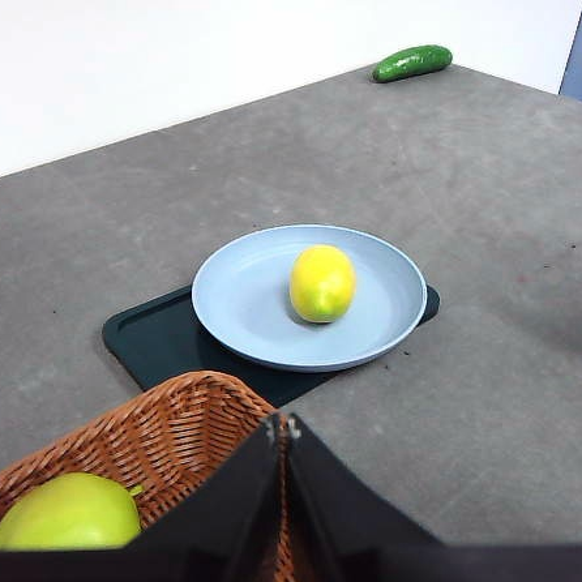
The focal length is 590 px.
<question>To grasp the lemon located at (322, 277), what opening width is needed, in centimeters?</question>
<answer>5.5 centimeters.</answer>
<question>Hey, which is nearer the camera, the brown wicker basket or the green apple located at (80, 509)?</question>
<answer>The green apple.</answer>
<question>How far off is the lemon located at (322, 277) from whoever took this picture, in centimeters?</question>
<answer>48.1 centimeters.</answer>
